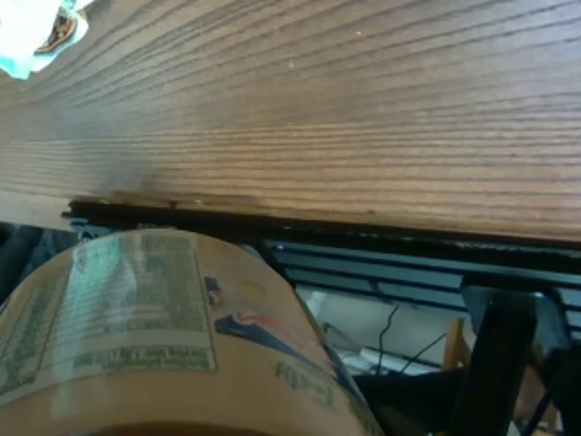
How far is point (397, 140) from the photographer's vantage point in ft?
0.961

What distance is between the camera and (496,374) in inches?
11.94

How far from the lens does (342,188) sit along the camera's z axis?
34.1 cm

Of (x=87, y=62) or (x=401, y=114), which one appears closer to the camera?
(x=401, y=114)

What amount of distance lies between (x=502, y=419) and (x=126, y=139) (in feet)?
0.929

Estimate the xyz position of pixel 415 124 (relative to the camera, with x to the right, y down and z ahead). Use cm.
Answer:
(5.5, -4.3, 28.0)

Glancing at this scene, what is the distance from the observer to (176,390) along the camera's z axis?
6.1 cm

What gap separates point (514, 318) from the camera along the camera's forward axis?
1.040ft

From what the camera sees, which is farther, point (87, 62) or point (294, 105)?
point (87, 62)

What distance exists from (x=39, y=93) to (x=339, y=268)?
0.816ft

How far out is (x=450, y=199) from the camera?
31.2 cm

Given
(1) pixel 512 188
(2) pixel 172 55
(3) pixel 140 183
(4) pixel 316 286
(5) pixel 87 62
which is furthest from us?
(3) pixel 140 183

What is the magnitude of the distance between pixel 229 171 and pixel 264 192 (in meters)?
0.027

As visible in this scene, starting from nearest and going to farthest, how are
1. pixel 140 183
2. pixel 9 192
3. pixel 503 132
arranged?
1. pixel 503 132
2. pixel 140 183
3. pixel 9 192

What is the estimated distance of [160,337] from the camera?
68mm

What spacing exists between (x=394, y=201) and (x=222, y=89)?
0.368 ft

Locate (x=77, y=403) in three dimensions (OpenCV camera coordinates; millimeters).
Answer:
(-23, 20, 58)

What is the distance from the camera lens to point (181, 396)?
0.060 m

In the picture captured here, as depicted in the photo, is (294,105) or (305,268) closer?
(294,105)

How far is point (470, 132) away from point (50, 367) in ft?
0.782

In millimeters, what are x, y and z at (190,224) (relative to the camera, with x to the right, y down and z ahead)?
(-78, 5, 442)

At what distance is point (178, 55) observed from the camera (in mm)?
306

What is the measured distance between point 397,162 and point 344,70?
60 mm
